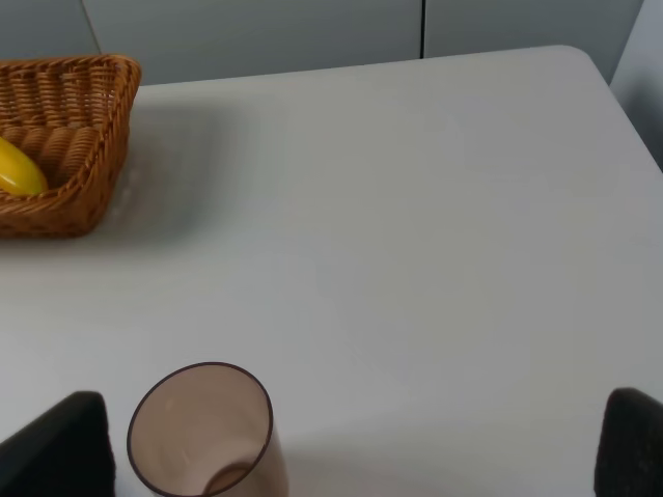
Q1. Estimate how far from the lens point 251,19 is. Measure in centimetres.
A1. It's about 76.0 centimetres away.

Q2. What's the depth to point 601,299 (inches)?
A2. That's 17.7 inches.

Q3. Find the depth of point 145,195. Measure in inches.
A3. 21.8 inches or so.

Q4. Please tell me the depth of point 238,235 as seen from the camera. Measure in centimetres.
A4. The depth is 51.3 centimetres.

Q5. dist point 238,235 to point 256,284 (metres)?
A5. Estimated: 0.057 metres.

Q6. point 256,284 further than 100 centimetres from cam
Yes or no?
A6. no

